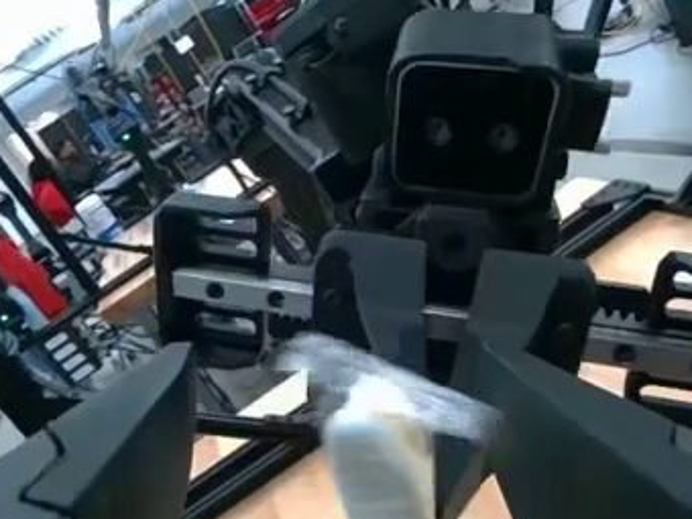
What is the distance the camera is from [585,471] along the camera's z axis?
79mm

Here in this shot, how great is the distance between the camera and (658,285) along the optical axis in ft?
0.645

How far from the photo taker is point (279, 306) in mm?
212

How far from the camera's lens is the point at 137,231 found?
8.279 ft

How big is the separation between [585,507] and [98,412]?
0.189ft

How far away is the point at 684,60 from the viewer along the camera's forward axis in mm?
3533

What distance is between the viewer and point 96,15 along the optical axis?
4697mm

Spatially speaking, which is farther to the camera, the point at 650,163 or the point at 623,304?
the point at 650,163

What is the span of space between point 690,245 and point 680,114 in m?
2.648

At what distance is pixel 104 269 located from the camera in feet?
7.250

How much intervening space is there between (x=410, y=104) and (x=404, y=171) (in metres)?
0.023

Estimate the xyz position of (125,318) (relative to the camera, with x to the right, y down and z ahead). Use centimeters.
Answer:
(-65.6, 17.5, 190.2)

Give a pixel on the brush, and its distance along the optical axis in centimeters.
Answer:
(385, 432), 10.3 centimeters

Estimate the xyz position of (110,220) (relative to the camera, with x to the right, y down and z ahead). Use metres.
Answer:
(-0.983, -0.162, 2.673)

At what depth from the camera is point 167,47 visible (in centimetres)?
493.2

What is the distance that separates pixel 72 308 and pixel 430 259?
201.1cm

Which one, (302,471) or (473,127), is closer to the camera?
(473,127)

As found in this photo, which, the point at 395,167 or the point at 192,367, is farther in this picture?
the point at 395,167
